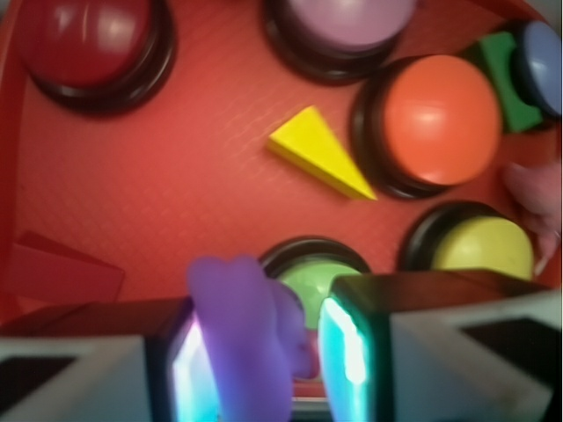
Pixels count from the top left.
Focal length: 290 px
Prompt: What's the distance from my viewpoint to point 534,30?
Response: 15.4 cm

Prompt: Depth of point 522,205 from the viewer?
Response: 17.7 cm

Prompt: What's the range from the camera to point 136,258?
Response: 17.2 cm

Prompt: Looking at this photo, what's the depth of point 548,195?
Response: 16.0 cm

Prompt: If I drew a straight line from point 136,258 to point 271,60, how long would it be?
Response: 14.2 cm

Prompt: How far into the scene is point 271,60, counting from the camera?
Response: 16.7 cm

